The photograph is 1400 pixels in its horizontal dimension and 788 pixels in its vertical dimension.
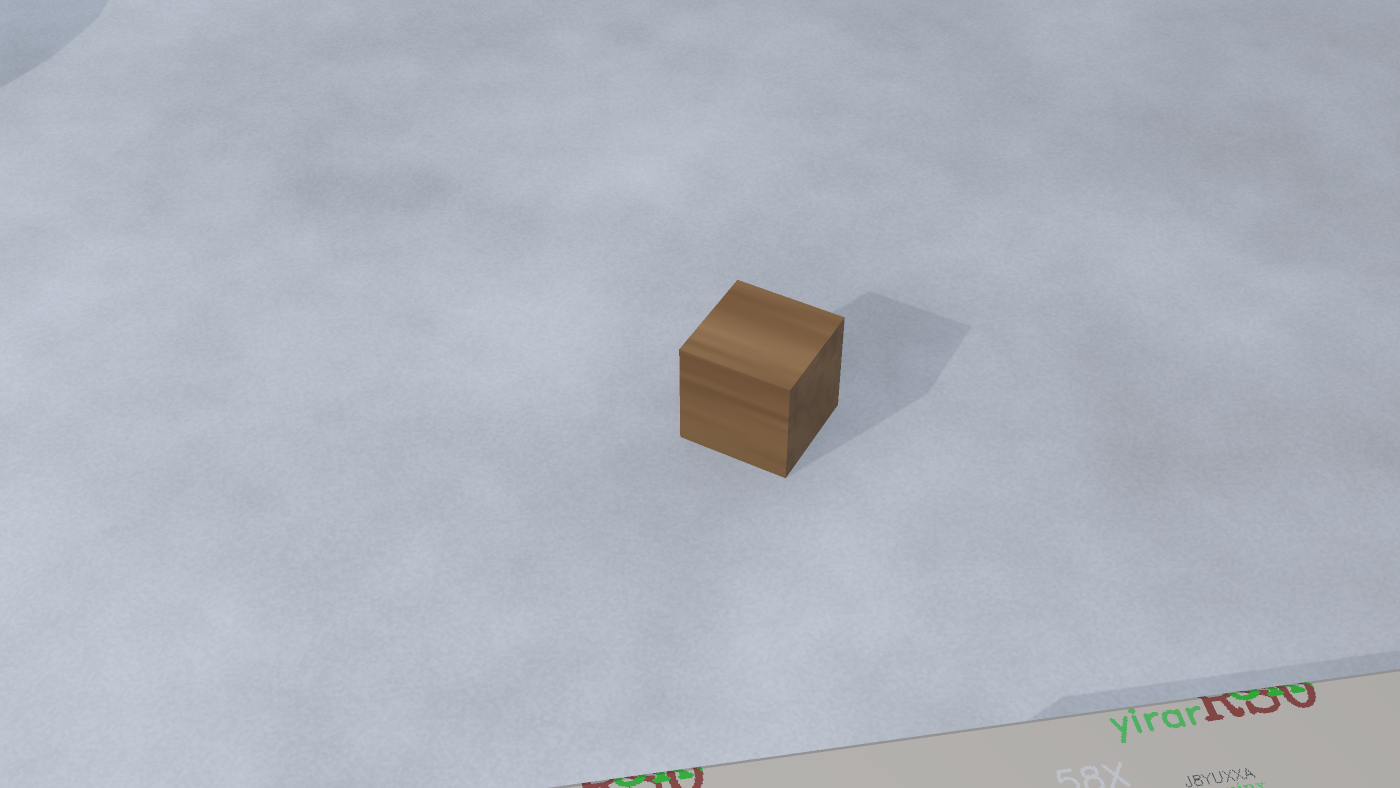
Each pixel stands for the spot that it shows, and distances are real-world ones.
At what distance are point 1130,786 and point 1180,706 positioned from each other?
1.1 cm

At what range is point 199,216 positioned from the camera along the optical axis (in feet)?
1.191

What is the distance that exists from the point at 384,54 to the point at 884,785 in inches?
11.67

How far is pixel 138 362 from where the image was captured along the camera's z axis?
329 mm

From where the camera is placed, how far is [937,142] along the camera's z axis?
0.383 m

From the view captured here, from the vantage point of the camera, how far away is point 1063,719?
16.1 cm

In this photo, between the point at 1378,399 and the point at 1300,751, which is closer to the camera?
the point at 1300,751

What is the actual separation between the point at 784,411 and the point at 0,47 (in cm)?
23.7

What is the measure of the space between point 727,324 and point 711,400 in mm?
14

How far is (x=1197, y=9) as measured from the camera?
425mm

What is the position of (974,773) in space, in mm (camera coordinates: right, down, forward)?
(26, 35, 156)

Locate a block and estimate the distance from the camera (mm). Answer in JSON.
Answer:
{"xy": [760, 377], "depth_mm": 294}

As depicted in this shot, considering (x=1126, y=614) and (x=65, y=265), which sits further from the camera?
(x=65, y=265)

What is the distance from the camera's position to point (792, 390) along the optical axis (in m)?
0.292

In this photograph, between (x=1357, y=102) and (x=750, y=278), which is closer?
(x=750, y=278)

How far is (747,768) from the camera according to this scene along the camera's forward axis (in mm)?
157

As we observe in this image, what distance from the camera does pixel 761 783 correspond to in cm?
15.5

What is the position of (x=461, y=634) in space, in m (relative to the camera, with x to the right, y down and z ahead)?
(-0.040, 0.040, 0.281)
